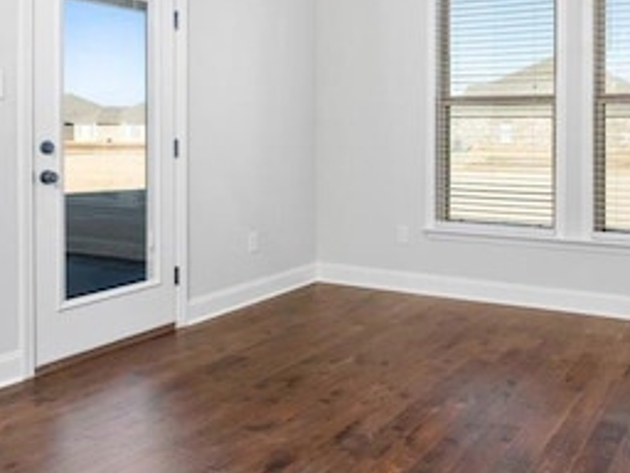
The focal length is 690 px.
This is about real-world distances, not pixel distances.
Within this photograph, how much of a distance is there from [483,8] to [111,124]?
2.51 m

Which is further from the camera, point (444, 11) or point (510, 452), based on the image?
point (444, 11)

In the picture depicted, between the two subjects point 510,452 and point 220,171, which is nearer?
point 510,452

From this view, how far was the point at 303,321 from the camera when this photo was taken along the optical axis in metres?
4.52

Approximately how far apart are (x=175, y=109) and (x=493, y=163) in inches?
83.2

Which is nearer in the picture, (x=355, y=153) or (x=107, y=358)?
(x=107, y=358)

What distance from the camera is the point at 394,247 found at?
17.0 feet

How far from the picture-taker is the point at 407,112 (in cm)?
498

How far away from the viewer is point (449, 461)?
8.55ft

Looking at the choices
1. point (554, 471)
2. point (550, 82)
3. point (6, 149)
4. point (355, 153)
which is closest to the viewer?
point (554, 471)

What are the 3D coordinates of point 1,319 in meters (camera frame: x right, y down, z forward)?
(-1.39, 0.34, 3.69)

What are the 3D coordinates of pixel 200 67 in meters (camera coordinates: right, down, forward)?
(-0.68, -1.08, 4.48)

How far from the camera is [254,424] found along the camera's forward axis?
3.07m

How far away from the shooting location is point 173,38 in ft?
14.0

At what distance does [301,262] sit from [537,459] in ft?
10.1

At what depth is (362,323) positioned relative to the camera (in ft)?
14.4

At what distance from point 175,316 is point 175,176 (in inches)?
33.2

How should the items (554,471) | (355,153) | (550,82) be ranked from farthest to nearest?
(355,153) > (550,82) > (554,471)

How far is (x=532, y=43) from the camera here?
439 cm

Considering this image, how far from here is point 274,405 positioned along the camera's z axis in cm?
327

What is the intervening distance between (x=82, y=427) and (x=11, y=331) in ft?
2.61

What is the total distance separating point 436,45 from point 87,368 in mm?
2936

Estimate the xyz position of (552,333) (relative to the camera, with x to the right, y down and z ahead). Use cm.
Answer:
(141, 57, 397)
